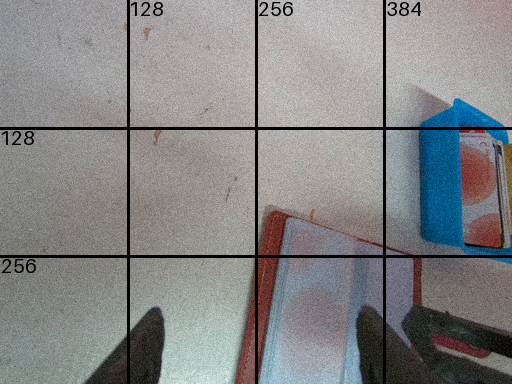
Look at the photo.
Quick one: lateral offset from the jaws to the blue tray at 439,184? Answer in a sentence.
I need to move sideways to line up with the blue tray at 439,184, and the move is 6.4 inches right.

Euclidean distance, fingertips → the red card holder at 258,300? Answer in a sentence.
The distance separating the red card holder at 258,300 from the fingertips is 3.7 inches.

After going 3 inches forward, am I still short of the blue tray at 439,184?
yes

